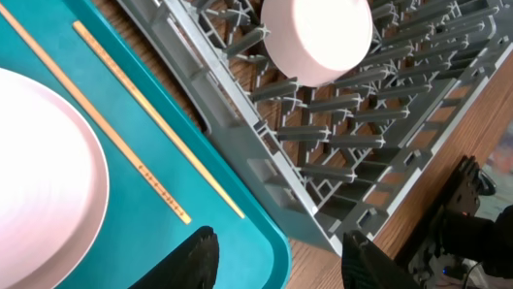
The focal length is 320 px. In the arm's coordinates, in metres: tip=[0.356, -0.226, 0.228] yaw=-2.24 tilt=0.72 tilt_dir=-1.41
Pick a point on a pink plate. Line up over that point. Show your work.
Pink plate: at (38, 159)
Going straight down, the gripper lands at: (154, 177)
Gap right in the image ≈ -0.087 m
Gap up in the image ≈ 0.017 m
Image right, in the arm's axes = (cos(yaw), sin(yaw)) = (cos(-2.24), sin(-2.24)) = (-0.620, -0.784)
Image up, in the arm's axes = (-sin(yaw), cos(yaw)) = (0.784, -0.620)
Move = gap right * image right + gap up * image up = -0.087 * (-0.620, -0.784) + 0.017 * (0.784, -0.620) = (0.067, 0.058) m
Goal = tip + move = (0.356, -0.226) + (0.067, 0.058) = (0.423, -0.168) m
Distance to move = sqrt(0.067^2 + 0.058^2) = 0.089 m
Lined up before moving (within 0.02 m)? 0.089 >= 0.02, so no
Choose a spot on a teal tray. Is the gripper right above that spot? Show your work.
Teal tray: at (143, 231)
Going straight down, the gripper lands at: (154, 177)
Gap right in the image ≈ -0.008 m
Gap up in the image ≈ -0.050 m
Image right, in the arm's axes = (cos(yaw), sin(yaw)) = (cos(-2.24), sin(-2.24)) = (-0.620, -0.784)
Image up, in the arm's axes = (-sin(yaw), cos(yaw)) = (0.784, -0.620)
Move = gap right * image right + gap up * image up = -0.008 * (-0.620, -0.784) + (-0.050) * (0.784, -0.620) = (-0.034, 0.037) m
Goal = tip + move = (0.356, -0.226) + (-0.034, 0.037) = (0.322, -0.189) m
Distance to move = sqrt((-0.034)^2 + 0.037^2) = 0.050 m
Lined up (within 0.02 m)? 0.050 >= 0.02, so no
